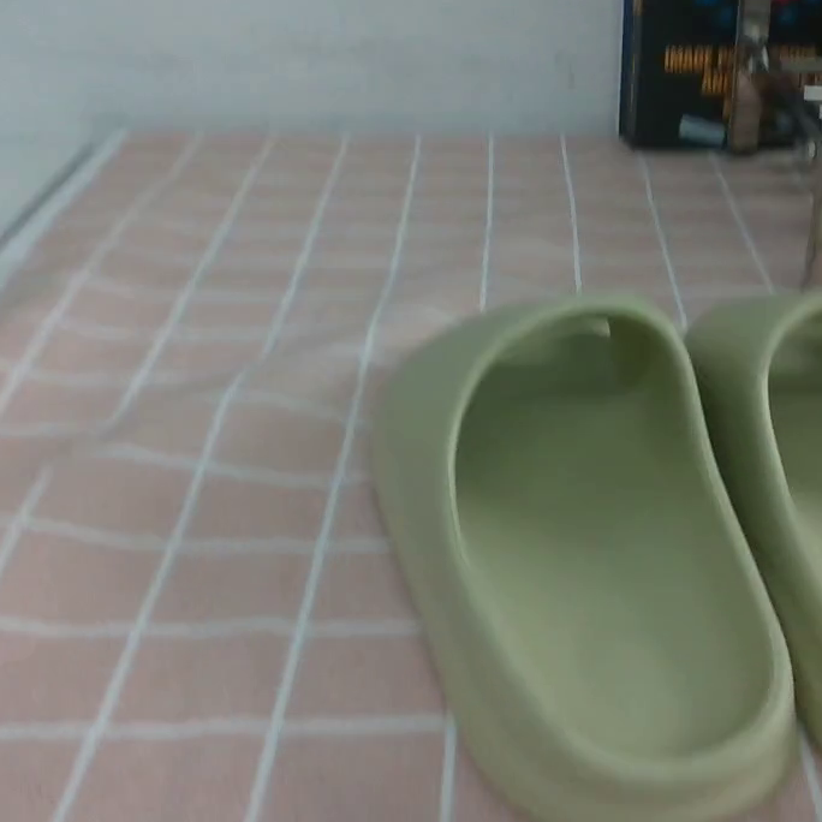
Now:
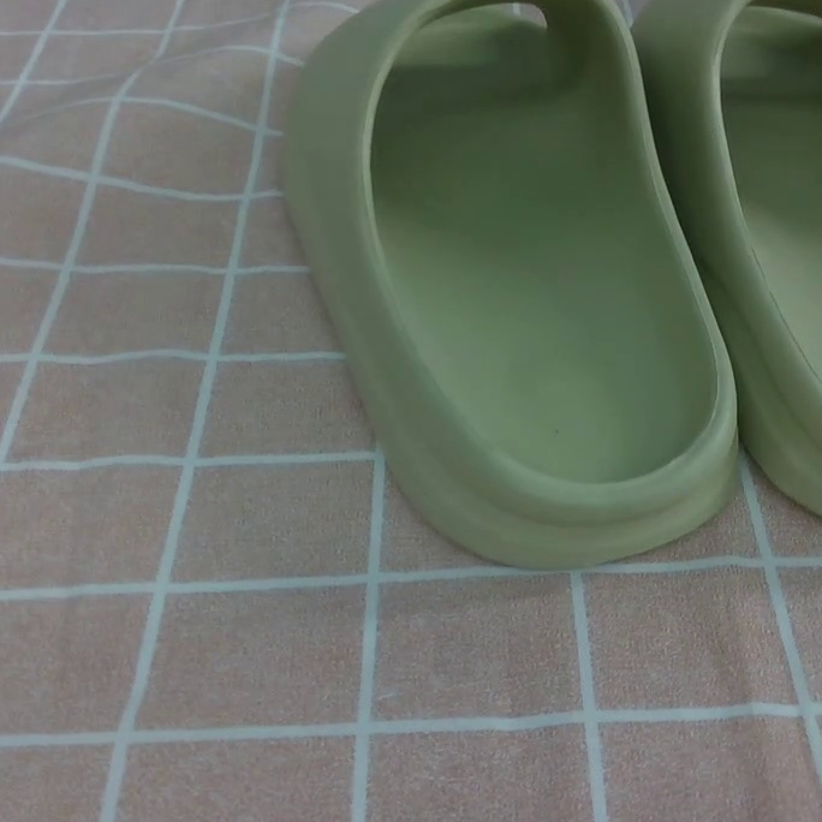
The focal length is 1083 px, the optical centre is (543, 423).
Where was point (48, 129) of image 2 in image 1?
[164, 420]
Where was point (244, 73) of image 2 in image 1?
[340, 372]
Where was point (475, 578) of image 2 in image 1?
out of view
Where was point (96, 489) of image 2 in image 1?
[187, 756]
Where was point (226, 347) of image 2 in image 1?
[313, 620]
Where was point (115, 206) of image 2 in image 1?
[219, 489]
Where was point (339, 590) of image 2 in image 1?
out of view
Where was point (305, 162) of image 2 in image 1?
[392, 451]
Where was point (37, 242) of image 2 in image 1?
[148, 521]
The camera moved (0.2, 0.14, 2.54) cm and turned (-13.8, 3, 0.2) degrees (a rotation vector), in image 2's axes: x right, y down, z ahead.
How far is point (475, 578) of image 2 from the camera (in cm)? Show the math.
In image 1: out of view, so can't triangulate
Estimated depth ≈ 25.9 cm
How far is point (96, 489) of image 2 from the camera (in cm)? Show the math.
In image 1: (187, 756)
Lens distortion: small
With the camera's turn undone = (187, 756) rotated by (13.8, -3, -0.2) degrees = (141, 490)
Parallax in x = 141 - 96 = 45 px
Pixels from centre = 141 - 543 = -402 px
Depth = (focal length × move right - pixels from centre × move ahead) / parallax = (1083 × 0.2 - (-402) × 2.54) / 45 = (216.6 - (-1021.08)) / 45 = 1237.68 / 45 = 27.5 cm
